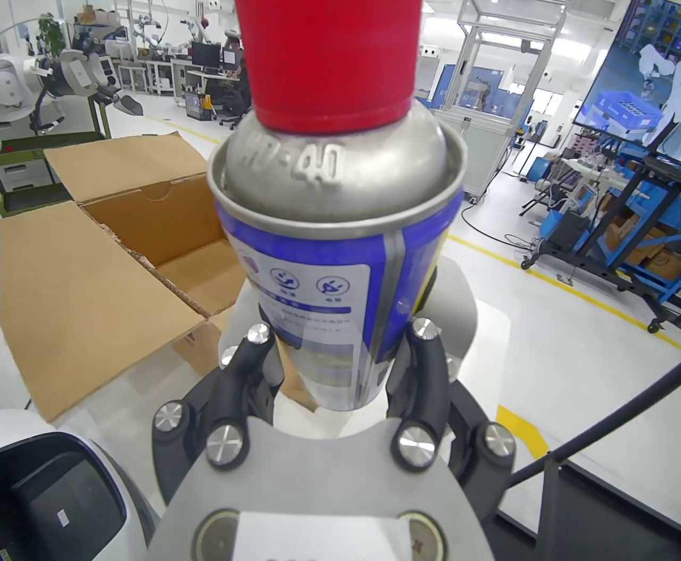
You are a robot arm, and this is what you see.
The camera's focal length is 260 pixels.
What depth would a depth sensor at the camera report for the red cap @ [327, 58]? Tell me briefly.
It's 0.041 m away.
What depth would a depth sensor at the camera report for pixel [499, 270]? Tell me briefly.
It's 1.928 m away.
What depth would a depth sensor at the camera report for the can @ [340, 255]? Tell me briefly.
It's 0.054 m away.
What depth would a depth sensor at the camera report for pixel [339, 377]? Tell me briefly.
It's 0.100 m away.
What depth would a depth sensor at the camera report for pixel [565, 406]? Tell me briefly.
It's 1.067 m away.
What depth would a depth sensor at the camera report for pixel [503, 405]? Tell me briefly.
It's 1.043 m away.
